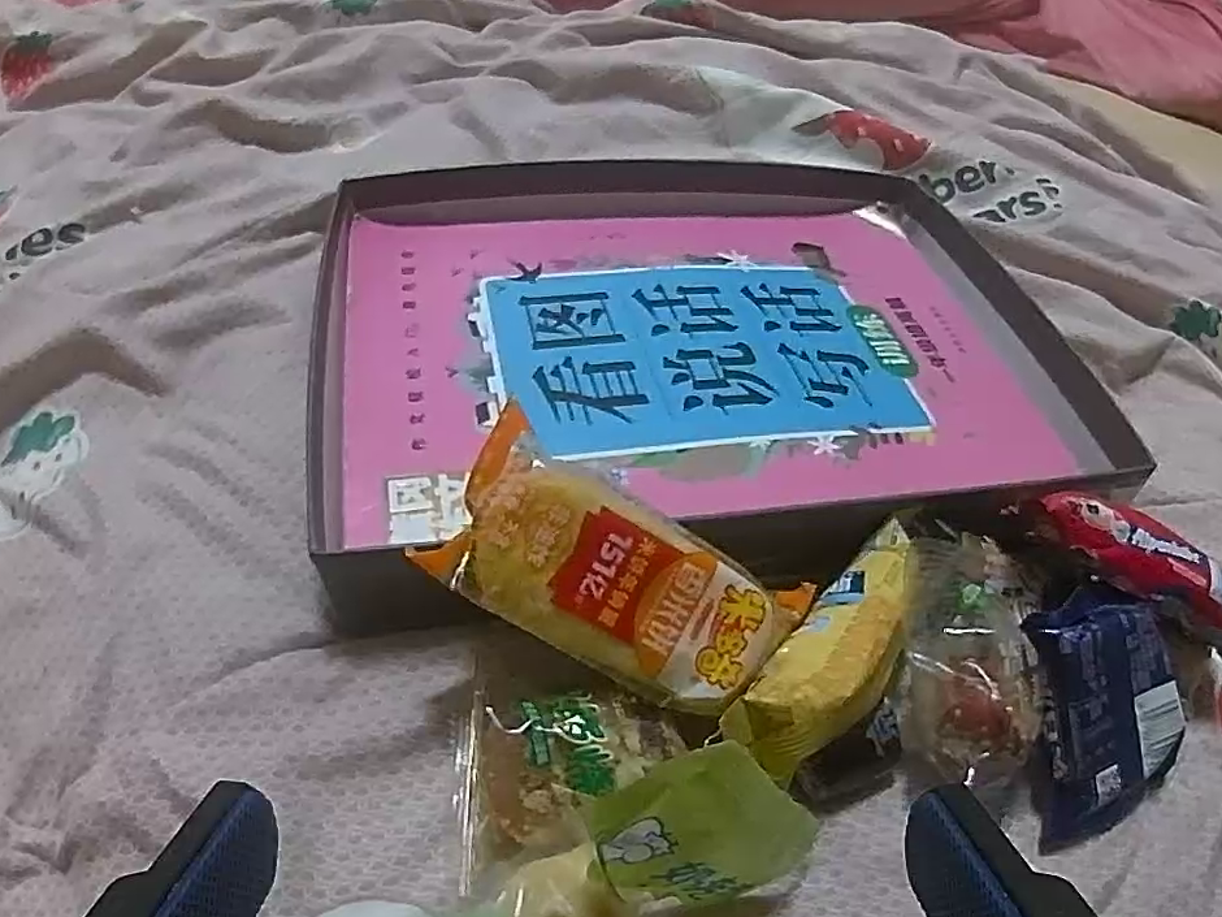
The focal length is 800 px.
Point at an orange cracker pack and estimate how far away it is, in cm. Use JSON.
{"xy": [567, 558], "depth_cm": 18.7}
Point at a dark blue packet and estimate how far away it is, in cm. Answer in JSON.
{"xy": [1117, 717], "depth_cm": 19.4}
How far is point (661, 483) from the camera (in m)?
0.268
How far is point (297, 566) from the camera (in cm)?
23.2
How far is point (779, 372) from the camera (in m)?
0.307
